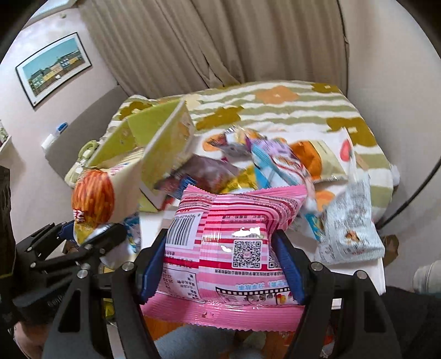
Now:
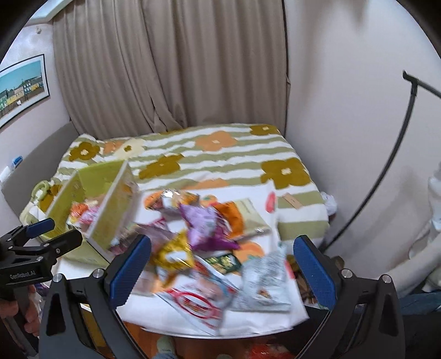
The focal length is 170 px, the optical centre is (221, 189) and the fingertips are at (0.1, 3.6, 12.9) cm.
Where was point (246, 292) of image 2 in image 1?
[331, 236]
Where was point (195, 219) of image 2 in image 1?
[267, 153]
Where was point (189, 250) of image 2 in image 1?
[258, 188]
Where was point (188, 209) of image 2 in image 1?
[257, 143]
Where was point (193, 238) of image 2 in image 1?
[263, 174]
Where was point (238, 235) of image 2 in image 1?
[313, 179]
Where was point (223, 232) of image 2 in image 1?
[299, 172]
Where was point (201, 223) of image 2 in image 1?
[274, 156]
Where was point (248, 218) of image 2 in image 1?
[326, 159]
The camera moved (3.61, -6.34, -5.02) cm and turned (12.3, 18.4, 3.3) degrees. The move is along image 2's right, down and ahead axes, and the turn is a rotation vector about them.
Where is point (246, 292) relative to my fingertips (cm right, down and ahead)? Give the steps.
Same point in image 1: (331, 236)
Lens distortion: too large to triangulate
Depth ≈ 23.7 cm
Right of the camera ≈ 4.0 cm
Down from the camera ≈ 16.7 cm
Offset = (right, down, depth) − fingertips = (4.0, 16.7, 23.7) − (0.1, 3.6, 12.9) = (3.9, 13.1, 10.8) cm
If I closed now, would that point be between the fingertips? no
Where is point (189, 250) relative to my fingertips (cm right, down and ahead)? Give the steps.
Same point in image 1: (258, 188)
Lens distortion: too large to triangulate
Depth ≈ 30.0 cm
Right of the camera ≈ -6.0 cm
Down from the camera ≈ 11.6 cm
Offset = (right, down, depth) − fingertips = (-6.0, 11.6, 30.0) − (0.1, 3.6, 12.9) = (-6.1, 8.0, 17.1) cm
If I closed now, would that point be between the fingertips? no
